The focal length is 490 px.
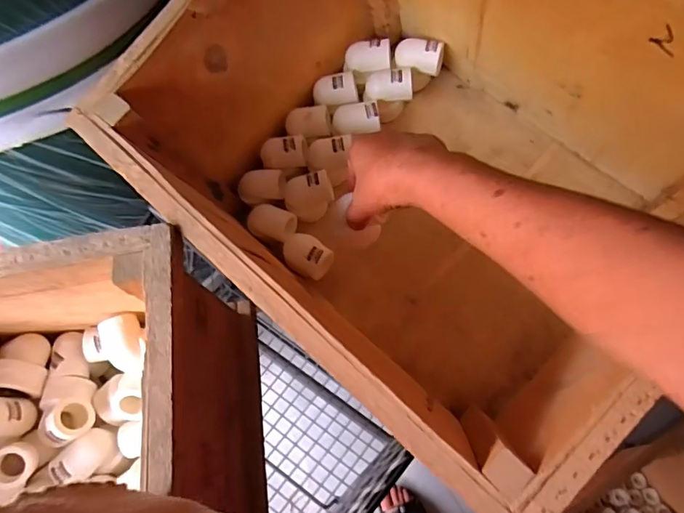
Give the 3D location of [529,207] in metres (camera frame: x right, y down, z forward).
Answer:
(0.100, -0.026, 0.259)

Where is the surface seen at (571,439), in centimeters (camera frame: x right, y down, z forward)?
(12.5, 10.0, 26.6)

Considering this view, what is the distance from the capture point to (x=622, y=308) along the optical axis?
0.718 feet

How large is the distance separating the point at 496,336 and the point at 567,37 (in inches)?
11.48

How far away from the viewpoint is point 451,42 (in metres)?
0.545

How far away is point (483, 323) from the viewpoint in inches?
20.45

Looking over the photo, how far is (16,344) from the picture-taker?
0.472 metres

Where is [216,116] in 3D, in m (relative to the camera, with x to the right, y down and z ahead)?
(-0.125, -0.139, 0.485)

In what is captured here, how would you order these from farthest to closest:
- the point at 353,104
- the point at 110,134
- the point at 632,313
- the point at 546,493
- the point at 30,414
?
the point at 353,104, the point at 30,414, the point at 110,134, the point at 546,493, the point at 632,313

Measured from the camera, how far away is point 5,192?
1.703ft

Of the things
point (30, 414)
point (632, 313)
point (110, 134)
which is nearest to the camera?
point (632, 313)

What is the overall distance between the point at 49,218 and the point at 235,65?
30.1 centimetres

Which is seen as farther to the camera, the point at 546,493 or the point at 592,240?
the point at 546,493

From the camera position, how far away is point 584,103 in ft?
1.528

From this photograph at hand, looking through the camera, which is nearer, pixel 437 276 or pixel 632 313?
pixel 632 313

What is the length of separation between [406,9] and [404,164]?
0.324 meters

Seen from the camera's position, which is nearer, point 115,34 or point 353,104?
point 115,34

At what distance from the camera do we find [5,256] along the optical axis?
34.0 cm

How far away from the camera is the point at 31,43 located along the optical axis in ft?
1.345

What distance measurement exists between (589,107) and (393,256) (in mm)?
242

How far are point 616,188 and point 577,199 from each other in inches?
13.34

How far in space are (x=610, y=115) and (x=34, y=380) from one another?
597 mm

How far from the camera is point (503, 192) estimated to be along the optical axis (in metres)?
0.276
